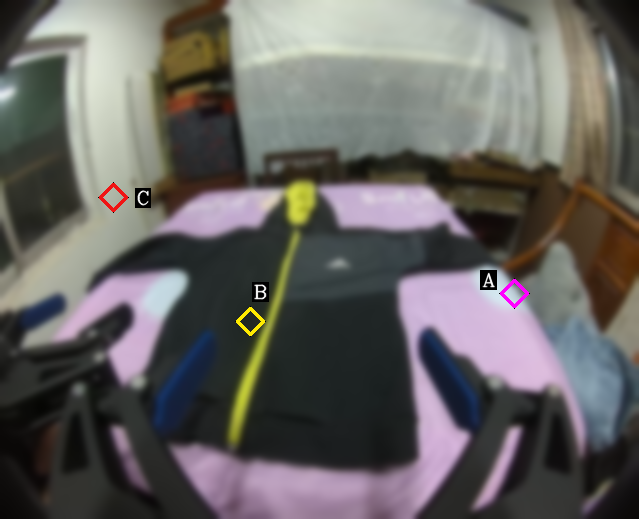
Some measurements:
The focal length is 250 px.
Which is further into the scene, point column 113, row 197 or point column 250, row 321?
point column 113, row 197
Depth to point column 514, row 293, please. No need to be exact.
0.33 m
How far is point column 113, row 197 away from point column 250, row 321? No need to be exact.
1.37 m
